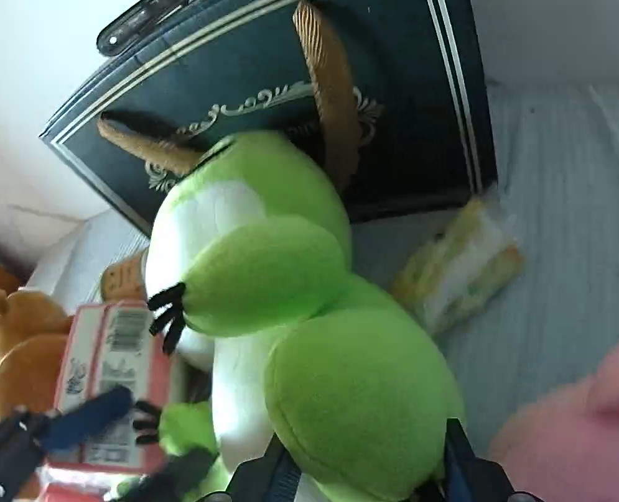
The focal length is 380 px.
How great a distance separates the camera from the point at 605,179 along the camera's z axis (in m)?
0.19

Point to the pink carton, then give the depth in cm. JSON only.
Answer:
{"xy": [109, 353], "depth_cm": 20.6}

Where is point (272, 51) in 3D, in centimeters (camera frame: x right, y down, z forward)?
(-2.0, -9.5, 16.3)

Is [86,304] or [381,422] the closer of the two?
[381,422]

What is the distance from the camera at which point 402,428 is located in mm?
93

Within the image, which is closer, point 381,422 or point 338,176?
point 381,422

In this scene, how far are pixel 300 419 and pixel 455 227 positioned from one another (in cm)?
14.2

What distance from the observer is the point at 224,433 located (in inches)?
5.21

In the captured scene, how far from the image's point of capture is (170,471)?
13.2 centimetres

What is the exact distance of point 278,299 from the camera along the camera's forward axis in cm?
12.1

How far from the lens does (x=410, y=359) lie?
10.6cm

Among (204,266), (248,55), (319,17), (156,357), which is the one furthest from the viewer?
(156,357)

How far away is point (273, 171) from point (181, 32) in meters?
0.09

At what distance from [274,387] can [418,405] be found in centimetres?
4.1

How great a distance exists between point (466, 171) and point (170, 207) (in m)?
0.16

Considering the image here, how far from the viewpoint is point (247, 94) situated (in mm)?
185

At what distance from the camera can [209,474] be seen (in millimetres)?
145

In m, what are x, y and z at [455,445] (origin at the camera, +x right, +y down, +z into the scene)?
(0.039, 0.052, 0.088)
